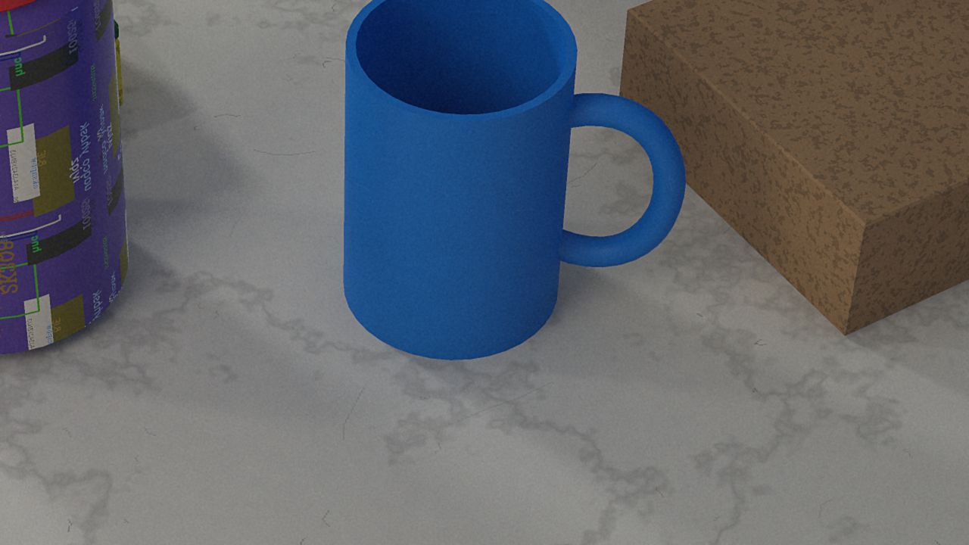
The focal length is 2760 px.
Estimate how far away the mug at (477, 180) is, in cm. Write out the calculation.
Real size ~ 10.4 cm
Endpoints: (344, 180), (685, 180)
Apparent size = 685 - 344 = 341 px
Distance from the camera = focal length * real size / apparent size = 2760 * 10.4 / 341 = 84.2 cm
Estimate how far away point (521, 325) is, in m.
0.87
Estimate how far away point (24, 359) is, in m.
0.86
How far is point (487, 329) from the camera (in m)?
0.86
